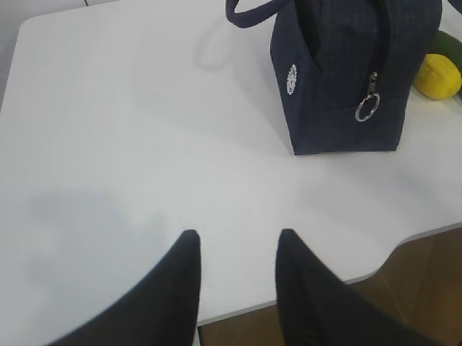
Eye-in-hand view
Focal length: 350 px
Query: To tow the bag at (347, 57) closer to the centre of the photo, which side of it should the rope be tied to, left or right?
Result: Left.
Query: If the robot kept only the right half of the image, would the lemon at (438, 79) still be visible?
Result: Yes.
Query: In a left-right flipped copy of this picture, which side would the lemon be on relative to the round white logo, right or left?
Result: Left.
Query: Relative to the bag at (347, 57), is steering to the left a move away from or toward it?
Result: Away from.
